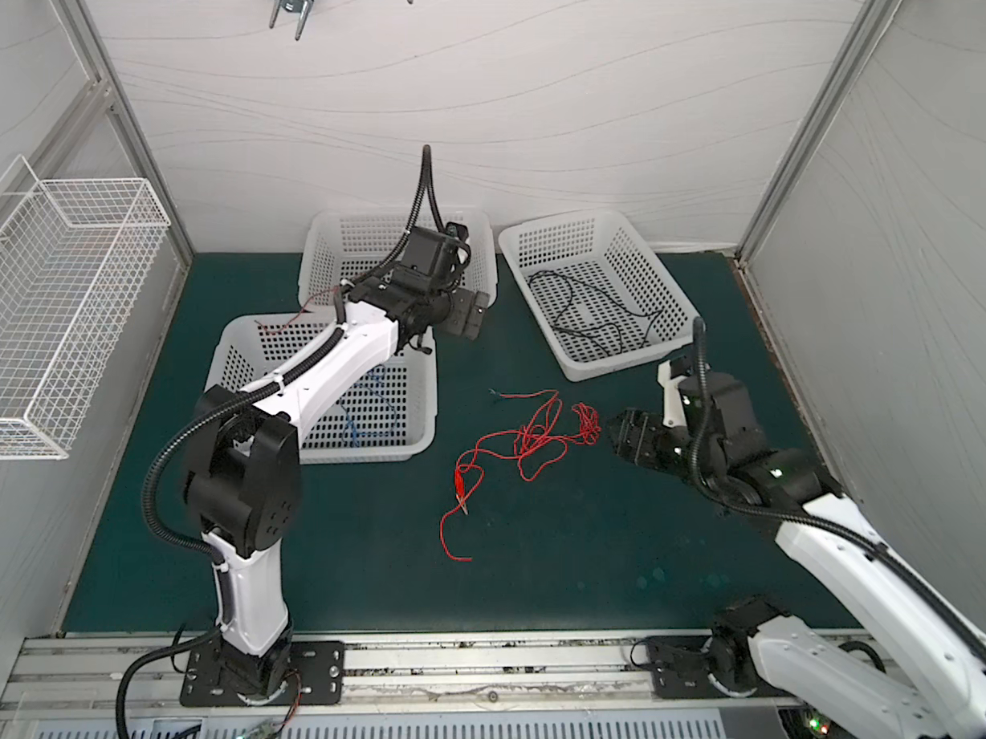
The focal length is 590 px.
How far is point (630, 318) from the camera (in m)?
1.130
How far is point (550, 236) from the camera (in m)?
1.180
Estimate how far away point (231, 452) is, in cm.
53.7
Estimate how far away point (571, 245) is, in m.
1.211
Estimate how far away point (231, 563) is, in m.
0.538
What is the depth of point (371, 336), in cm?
60.5
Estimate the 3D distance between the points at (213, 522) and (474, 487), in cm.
42.9
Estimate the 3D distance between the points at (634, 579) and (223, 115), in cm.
99.1
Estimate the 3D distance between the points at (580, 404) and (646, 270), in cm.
32.7
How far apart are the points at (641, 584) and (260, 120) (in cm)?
96.0
